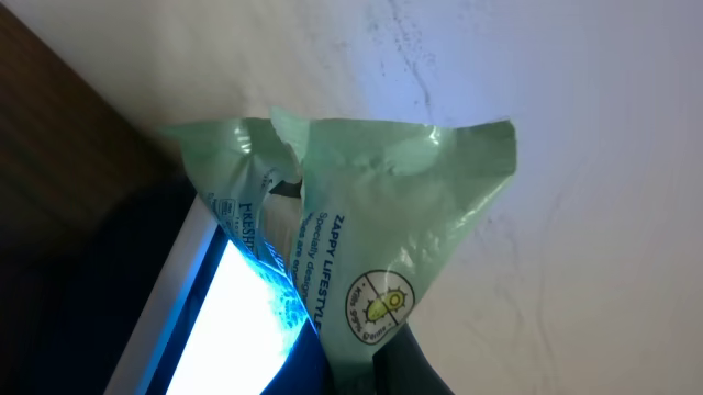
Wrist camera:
Q: Compute the norm of the vector from the surface at (260, 59) to the surface at (64, 176). Measure in m. Digits only.
A: 0.092
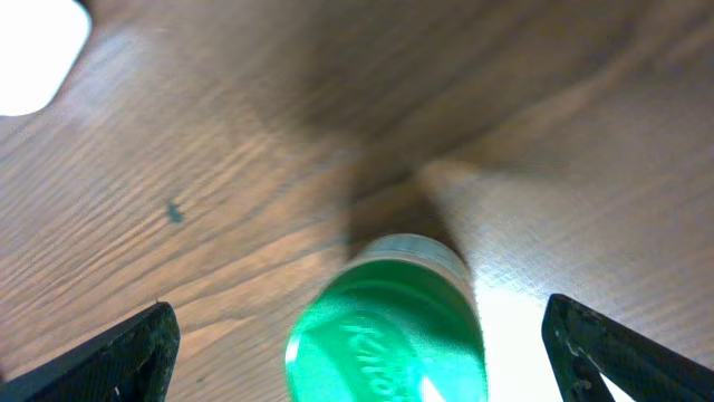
Q: Compute the norm of the vector from the surface at (366, 139) to the surface at (682, 241). Measure in m. Digits only.
A: 0.153
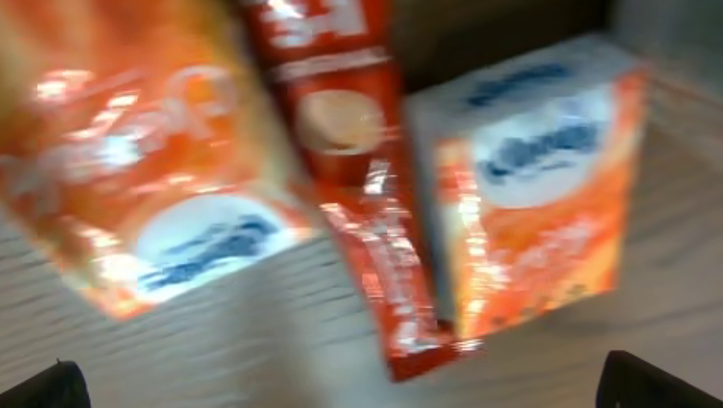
Q: Compute the norm of the vector from the surface at (500, 336) to the surface at (178, 307). Measure in m. Digits only.
A: 0.127
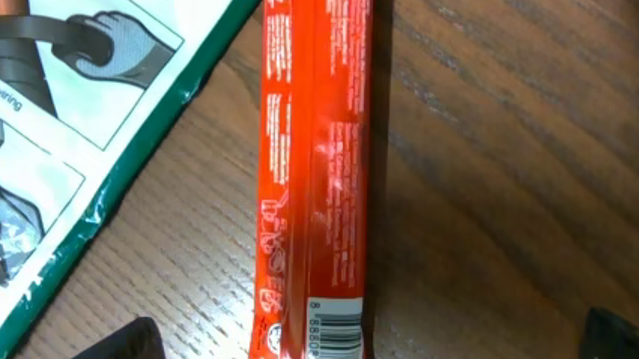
Q: Compute the norm of the vector from the surface at (460, 113) to the surface at (406, 313). Measure in m. Digits only.
A: 0.054
